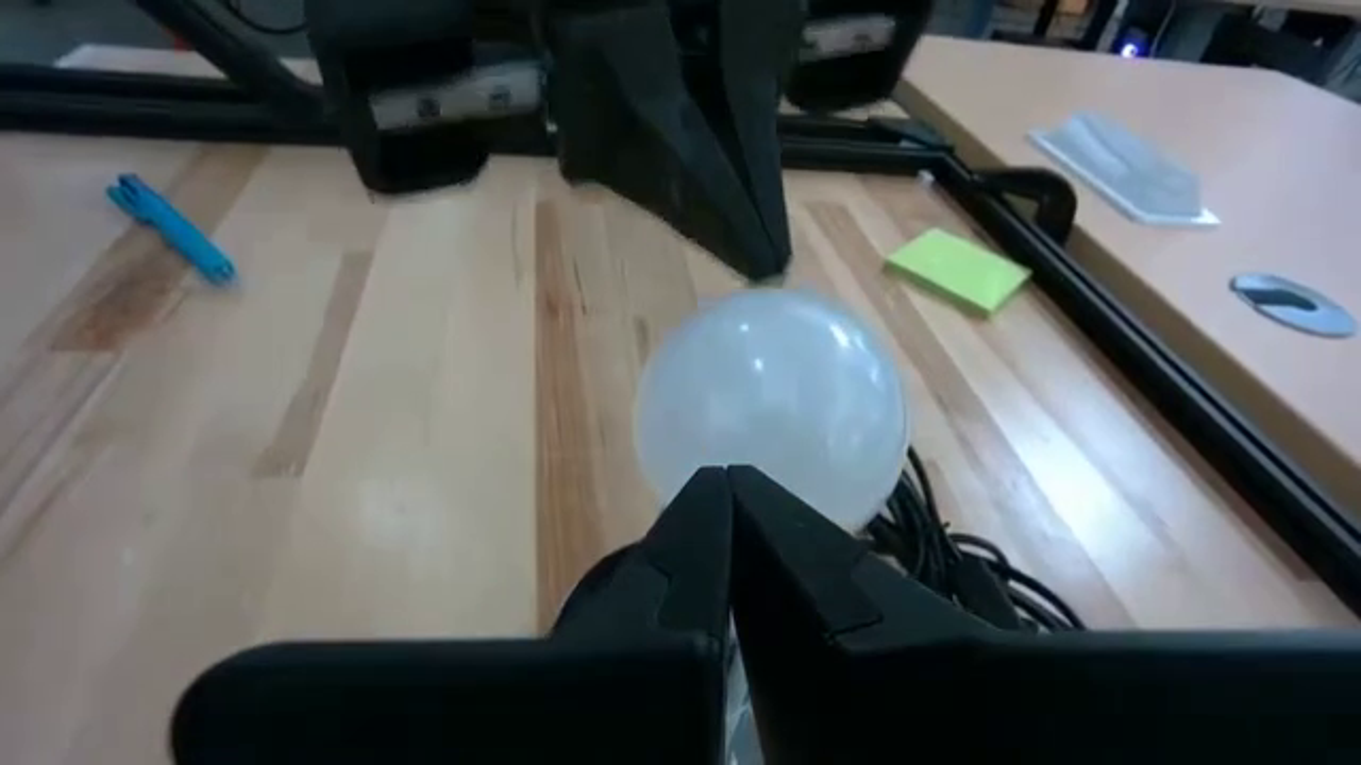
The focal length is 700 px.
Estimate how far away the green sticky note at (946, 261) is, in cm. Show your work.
Actual size ~ 7.3 cm
Endpoints: (910, 243), (1011, 293)
Size in the image = sqrt((1011 - 910)**2 + (293 - 243)**2) = 113 px
Distance = focal length * actual size / size in the image = 700 * 7.3 / 113 = 45.2 cm
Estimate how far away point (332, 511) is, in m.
0.26
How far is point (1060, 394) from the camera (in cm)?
37.6
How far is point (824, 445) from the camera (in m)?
0.13
